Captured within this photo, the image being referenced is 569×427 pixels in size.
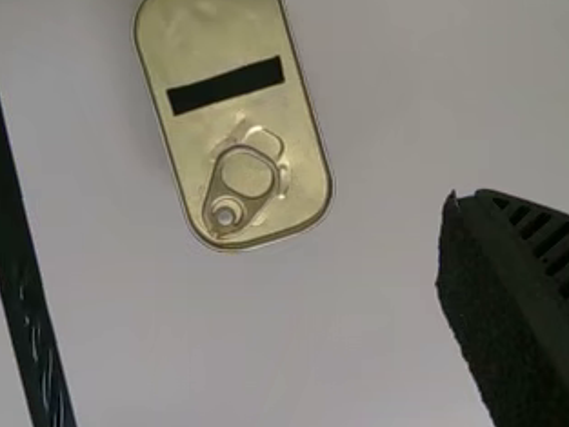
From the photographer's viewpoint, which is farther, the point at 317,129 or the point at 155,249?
the point at 155,249

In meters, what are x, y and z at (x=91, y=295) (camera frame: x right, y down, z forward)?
(-0.082, 0.035, 0.304)

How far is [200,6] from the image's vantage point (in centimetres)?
25.2

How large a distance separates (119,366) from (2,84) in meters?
0.13

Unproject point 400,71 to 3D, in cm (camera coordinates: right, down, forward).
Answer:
(5.0, -6.2, 31.1)

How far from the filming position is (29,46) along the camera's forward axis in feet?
0.95

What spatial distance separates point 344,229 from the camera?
1.036 feet

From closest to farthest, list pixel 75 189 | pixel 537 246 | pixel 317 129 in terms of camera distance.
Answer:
1. pixel 537 246
2. pixel 317 129
3. pixel 75 189

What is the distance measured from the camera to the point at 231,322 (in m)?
0.31

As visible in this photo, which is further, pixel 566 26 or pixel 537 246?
pixel 566 26

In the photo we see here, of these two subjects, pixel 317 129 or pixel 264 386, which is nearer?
pixel 317 129

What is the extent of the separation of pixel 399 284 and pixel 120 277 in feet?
0.40

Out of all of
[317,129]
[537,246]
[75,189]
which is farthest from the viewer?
[75,189]

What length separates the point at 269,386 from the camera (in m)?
0.32

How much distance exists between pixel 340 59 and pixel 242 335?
12.7cm

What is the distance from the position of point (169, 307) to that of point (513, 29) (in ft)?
0.64

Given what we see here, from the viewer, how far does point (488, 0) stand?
1.028 feet

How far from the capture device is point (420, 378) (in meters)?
0.33

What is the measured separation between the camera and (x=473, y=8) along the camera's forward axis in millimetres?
313

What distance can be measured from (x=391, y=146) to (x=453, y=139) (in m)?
0.03

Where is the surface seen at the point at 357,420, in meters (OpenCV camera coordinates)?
(0.032, 0.092, 0.326)

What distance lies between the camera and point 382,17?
30.8 centimetres
